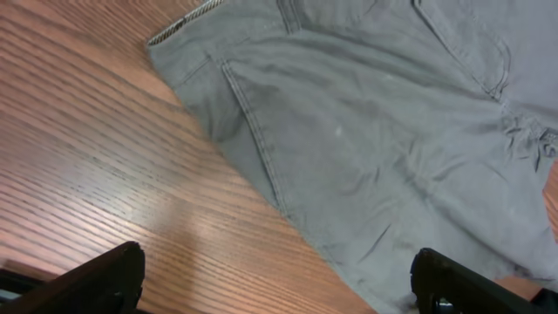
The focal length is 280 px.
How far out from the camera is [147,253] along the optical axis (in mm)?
264

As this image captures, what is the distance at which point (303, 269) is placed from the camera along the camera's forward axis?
0.32 metres

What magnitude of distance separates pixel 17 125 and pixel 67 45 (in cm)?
7.0

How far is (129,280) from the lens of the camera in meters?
0.09

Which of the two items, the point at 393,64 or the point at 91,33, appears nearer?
the point at 91,33

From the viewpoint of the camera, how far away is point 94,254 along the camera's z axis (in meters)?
0.25

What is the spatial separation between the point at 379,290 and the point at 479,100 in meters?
0.26

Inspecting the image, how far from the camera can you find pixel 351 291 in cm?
35.1

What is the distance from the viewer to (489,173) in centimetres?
35.0

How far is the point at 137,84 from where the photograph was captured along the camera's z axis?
21.8 cm

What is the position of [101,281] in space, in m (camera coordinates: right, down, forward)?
(-0.047, 0.032, 0.074)

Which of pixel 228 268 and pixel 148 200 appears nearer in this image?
pixel 148 200

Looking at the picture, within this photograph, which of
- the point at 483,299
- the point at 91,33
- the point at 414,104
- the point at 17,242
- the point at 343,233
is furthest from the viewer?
the point at 343,233

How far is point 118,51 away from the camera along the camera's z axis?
20.8 centimetres

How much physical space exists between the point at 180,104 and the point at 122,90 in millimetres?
43

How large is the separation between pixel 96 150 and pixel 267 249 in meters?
0.18

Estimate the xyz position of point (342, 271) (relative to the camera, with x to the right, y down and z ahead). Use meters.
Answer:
(0.074, 0.135, 0.336)
